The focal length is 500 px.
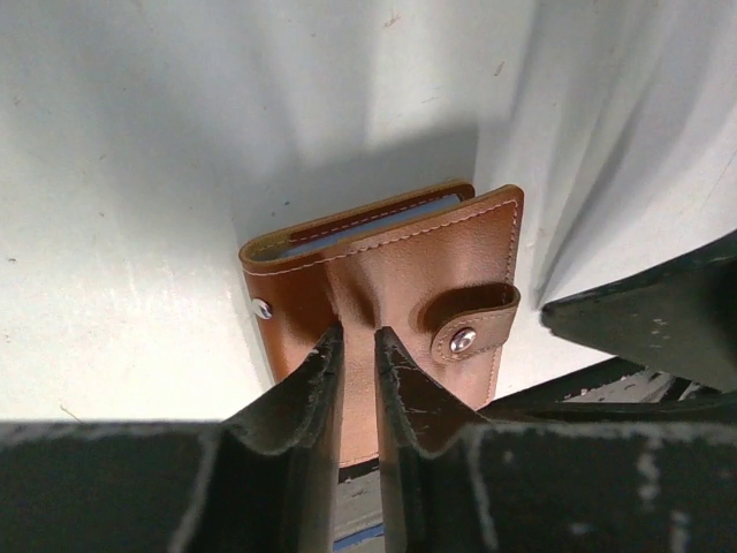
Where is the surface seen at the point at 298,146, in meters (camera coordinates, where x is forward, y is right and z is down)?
(0.121, -0.017, -0.032)

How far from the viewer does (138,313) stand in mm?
130

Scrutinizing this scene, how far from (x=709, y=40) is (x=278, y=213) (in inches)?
5.93

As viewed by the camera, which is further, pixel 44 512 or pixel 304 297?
pixel 304 297

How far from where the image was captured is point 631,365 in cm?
29.3

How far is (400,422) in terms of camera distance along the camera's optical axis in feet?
0.264

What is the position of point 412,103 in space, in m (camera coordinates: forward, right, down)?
(0.127, 0.011, -0.045)

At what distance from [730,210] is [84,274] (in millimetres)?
267

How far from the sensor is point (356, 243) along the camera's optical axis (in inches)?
5.33

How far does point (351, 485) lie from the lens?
22.9cm

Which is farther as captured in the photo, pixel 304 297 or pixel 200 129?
pixel 304 297

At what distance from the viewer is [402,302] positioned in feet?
0.505

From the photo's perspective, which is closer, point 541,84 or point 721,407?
point 721,407

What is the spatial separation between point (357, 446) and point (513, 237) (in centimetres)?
10.1

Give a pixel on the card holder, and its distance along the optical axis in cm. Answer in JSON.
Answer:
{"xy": [413, 271], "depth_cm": 14.8}

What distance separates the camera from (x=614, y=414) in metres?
0.134

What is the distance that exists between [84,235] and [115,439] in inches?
3.68

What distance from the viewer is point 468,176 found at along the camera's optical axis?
0.150m
